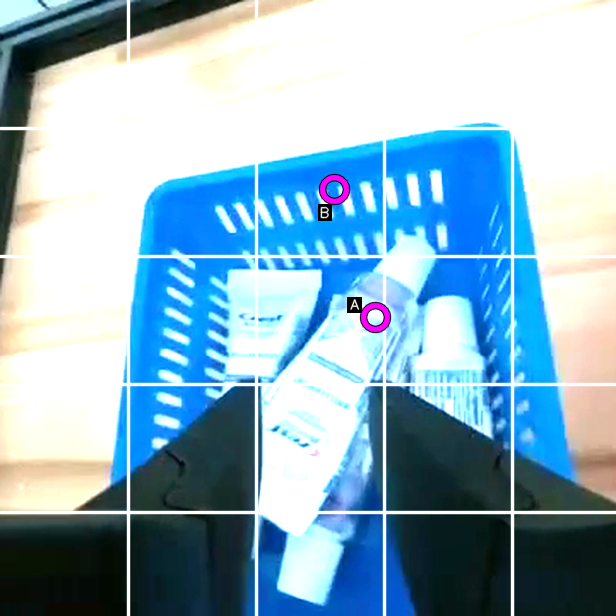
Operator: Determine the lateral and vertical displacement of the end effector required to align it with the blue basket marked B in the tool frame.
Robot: 10 millimetres to the right, 33 millimetres up
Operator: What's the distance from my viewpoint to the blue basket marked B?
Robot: 170 millimetres
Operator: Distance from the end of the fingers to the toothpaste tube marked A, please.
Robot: 72 millimetres
